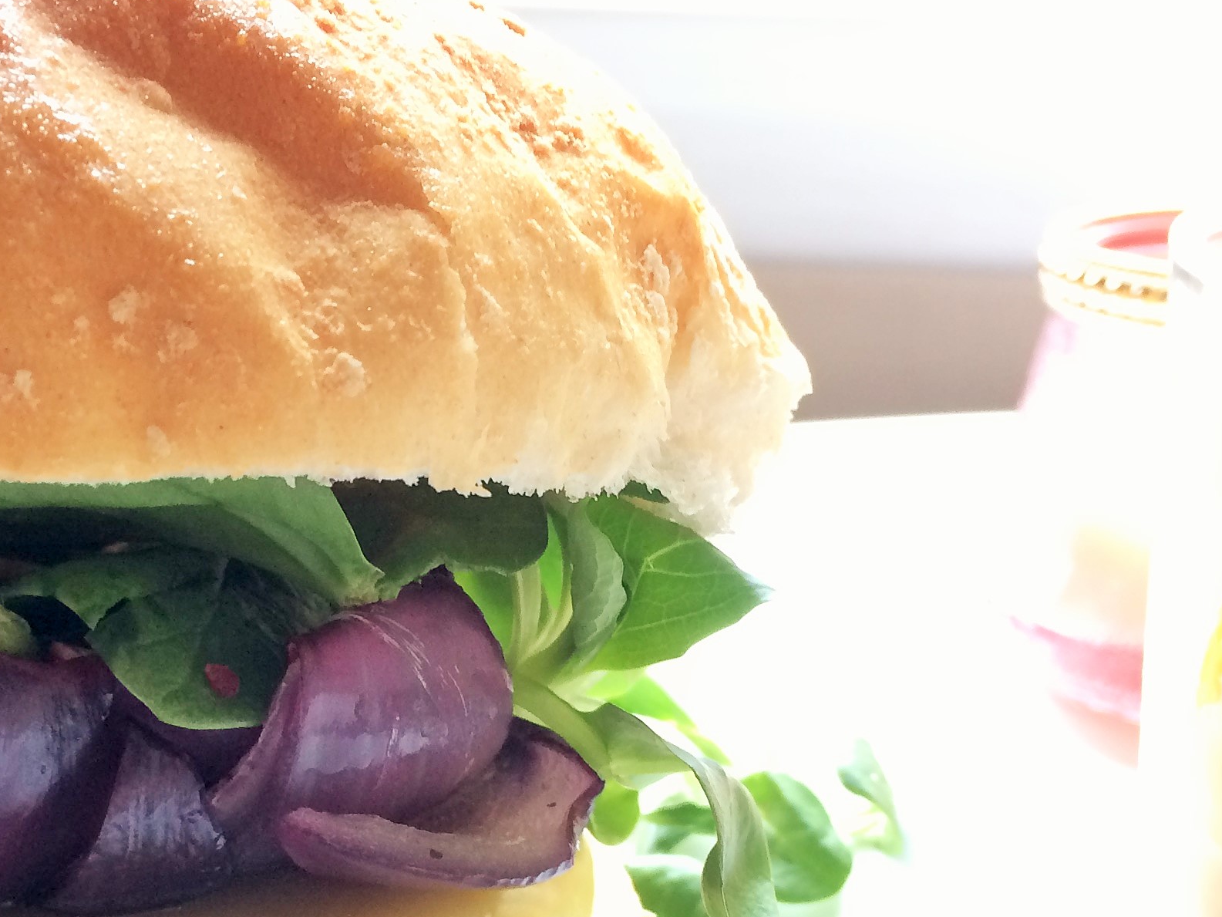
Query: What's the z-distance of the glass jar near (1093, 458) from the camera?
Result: 347 mm.
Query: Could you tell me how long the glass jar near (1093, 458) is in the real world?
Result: 71 mm.
